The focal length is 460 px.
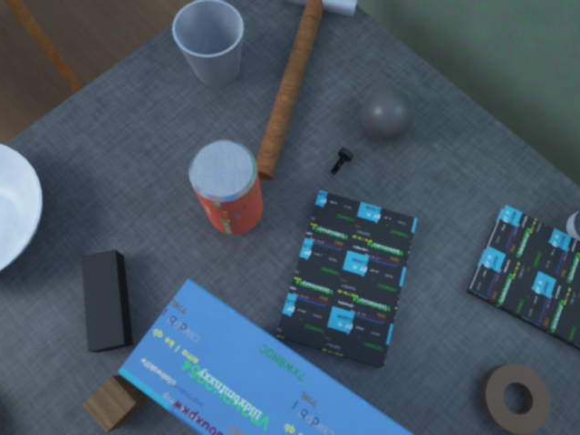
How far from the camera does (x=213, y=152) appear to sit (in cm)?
45.0

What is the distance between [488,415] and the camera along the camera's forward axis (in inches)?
18.92

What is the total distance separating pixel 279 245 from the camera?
54.7 cm

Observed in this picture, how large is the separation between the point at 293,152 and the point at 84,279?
0.284m

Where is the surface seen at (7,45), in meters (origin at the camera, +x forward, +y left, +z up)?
(1.406, 0.849, 0.517)

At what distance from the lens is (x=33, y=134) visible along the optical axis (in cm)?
58.9

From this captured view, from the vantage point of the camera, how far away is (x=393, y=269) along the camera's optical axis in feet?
1.717

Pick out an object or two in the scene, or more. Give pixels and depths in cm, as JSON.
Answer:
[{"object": "cup", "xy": [210, 36], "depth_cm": 60.8}, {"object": "cube", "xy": [114, 402], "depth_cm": 45.8}, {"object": "book", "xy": [556, 284], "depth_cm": 52.0}]

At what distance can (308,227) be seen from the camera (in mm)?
538

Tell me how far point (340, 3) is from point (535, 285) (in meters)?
0.447

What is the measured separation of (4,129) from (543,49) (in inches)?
53.16

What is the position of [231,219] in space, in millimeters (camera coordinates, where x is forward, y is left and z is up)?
(492, 62, -2)

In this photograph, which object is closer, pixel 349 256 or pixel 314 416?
pixel 314 416

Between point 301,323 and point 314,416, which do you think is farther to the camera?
point 301,323

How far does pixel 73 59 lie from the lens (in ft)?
4.574

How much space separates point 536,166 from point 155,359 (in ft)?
1.781

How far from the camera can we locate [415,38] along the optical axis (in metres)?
0.878
